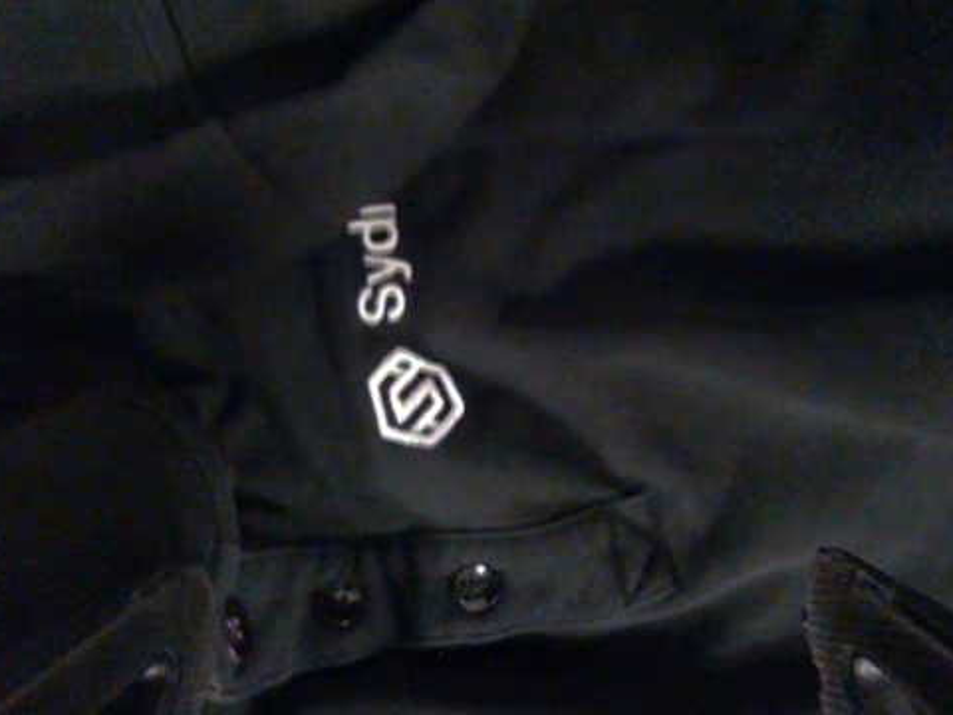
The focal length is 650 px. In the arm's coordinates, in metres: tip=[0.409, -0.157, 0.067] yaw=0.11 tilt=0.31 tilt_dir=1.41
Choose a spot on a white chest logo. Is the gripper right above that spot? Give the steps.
White chest logo: at (409, 398)
Going straight down, the gripper lands at: (489, 449)
Error right in the image ≈ -0.020 m
Error up in the image ≈ 0.013 m
Image right, in the arm's axes = (cos(yaw), sin(yaw)) = (cos(0.11), sin(0.11)) = (0.994, 0.110)
Image up, in the arm's axes = (-sin(yaw), cos(yaw)) = (-0.110, 0.994)
Move = error right * image right + error up * image up = -0.020 * (0.994, 0.110) + 0.013 * (-0.110, 0.994) = (-0.021, 0.011) m
Target = tip + move = (0.409, -0.157) + (-0.021, 0.011) = (0.388, -0.146) m
Distance to move = sqrt((-0.021)^2 + 0.011^2) = 0.024 m
Lined up (within 0.02 m)? 0.024 >= 0.02, so no
